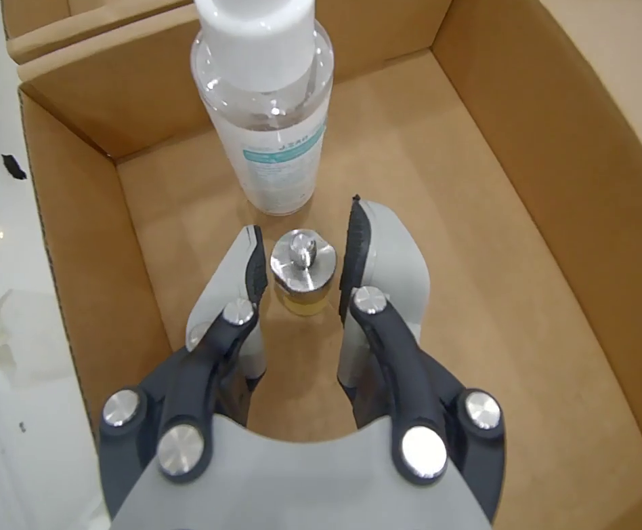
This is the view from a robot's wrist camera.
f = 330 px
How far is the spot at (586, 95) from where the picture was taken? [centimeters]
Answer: 12.5 centimetres
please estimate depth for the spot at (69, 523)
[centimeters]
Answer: 15.4 centimetres
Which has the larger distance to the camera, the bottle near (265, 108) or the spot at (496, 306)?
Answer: the spot at (496, 306)
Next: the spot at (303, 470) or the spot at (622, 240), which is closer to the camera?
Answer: the spot at (303, 470)
